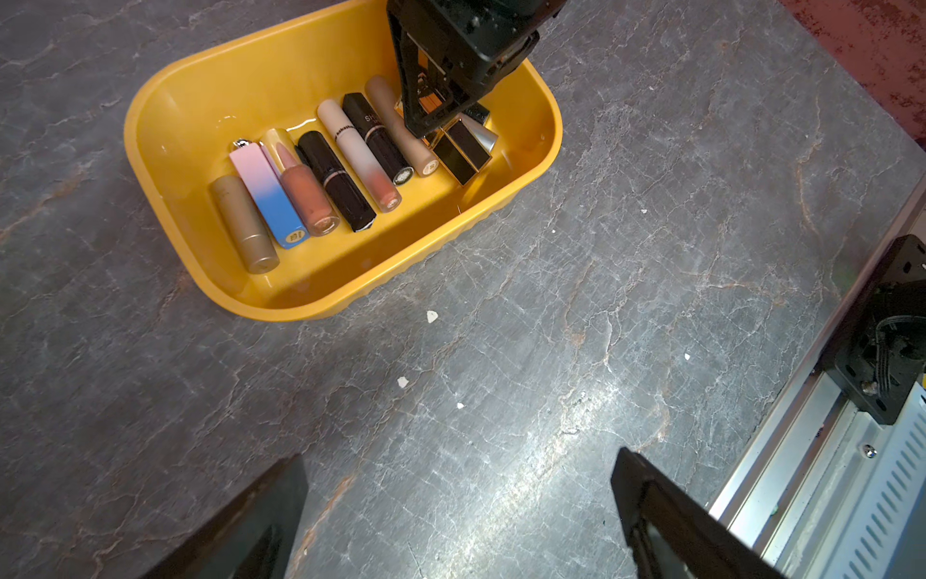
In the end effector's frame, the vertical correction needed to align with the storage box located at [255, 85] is 10 centimetres up.
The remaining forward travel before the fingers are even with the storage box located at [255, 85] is 19 centimetres.
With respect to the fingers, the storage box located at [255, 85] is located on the left.
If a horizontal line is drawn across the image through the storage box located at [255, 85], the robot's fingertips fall below it.
